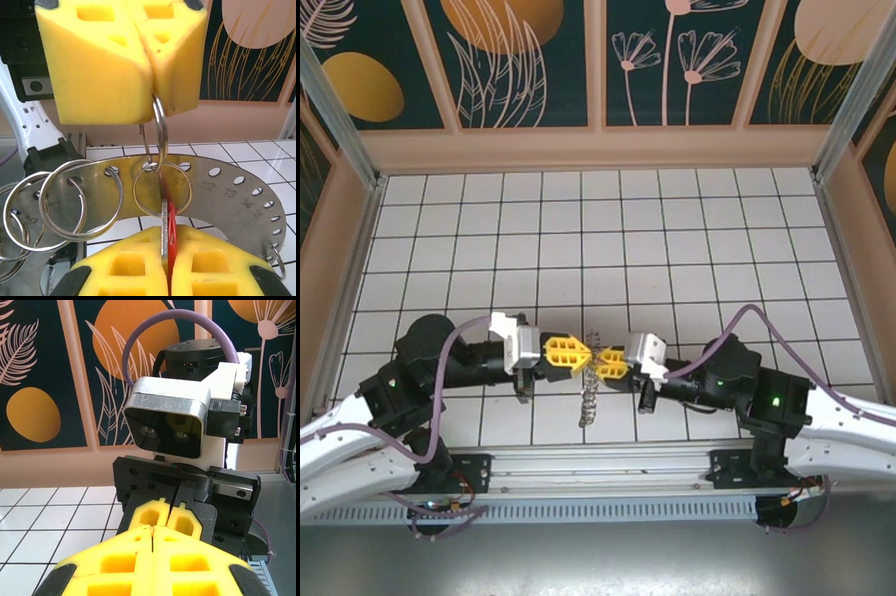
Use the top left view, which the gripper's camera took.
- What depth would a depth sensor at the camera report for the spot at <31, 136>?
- 38 cm
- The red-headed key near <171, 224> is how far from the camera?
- 8 cm
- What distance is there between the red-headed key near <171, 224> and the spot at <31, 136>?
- 35 cm
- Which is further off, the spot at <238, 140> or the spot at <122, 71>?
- the spot at <238, 140>
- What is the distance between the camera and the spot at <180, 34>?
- 7 cm
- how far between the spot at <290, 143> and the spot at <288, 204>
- 33 cm
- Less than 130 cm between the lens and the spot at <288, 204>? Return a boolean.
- true
